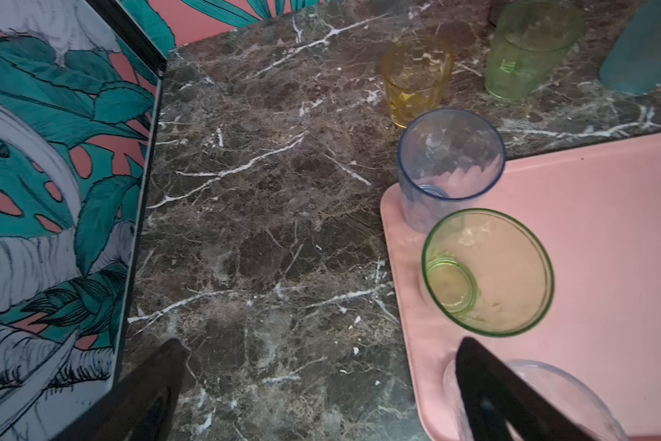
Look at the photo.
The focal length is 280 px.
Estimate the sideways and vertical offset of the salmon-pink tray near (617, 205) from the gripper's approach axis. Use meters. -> 0.343 m right, then 0.063 m down.
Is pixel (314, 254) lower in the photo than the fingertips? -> No.
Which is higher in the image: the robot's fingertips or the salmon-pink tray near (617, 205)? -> The salmon-pink tray near (617, 205).
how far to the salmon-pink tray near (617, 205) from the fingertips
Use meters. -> About 0.407 m.
